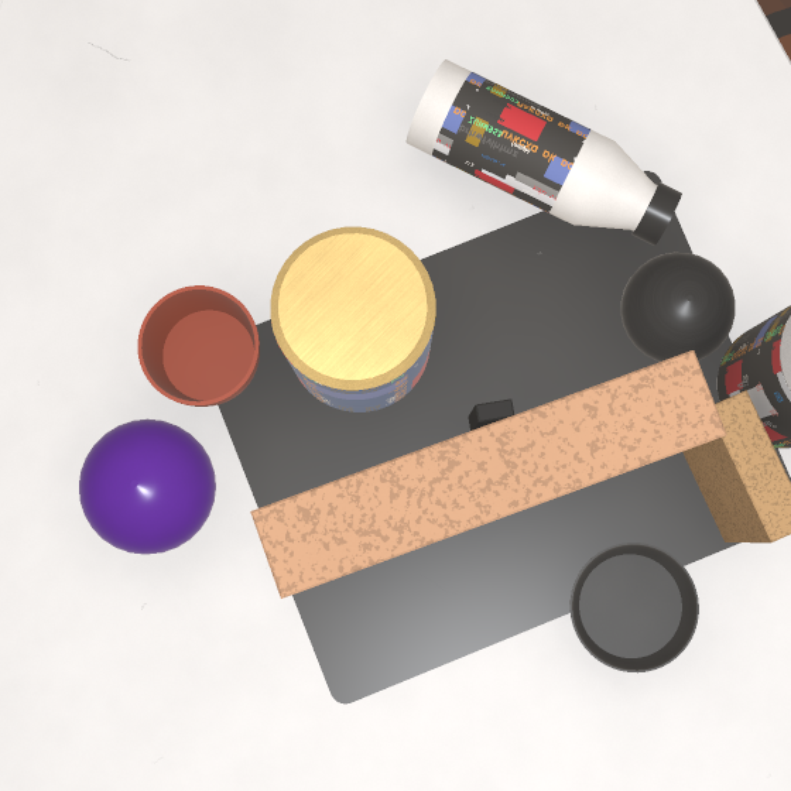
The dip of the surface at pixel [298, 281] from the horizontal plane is 0 degrees.
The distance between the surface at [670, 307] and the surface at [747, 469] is 9.1 cm.
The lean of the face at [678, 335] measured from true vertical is 50 degrees.
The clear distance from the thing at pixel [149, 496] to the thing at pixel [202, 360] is 1.1 cm.
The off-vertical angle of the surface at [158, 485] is 69 degrees.
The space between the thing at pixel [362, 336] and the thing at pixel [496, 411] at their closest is 3.2 cm.
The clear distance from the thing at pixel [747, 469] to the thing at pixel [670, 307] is 2.3 cm.
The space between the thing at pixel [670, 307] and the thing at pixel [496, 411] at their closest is 7.2 cm.
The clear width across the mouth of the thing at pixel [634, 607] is 6.3 cm.
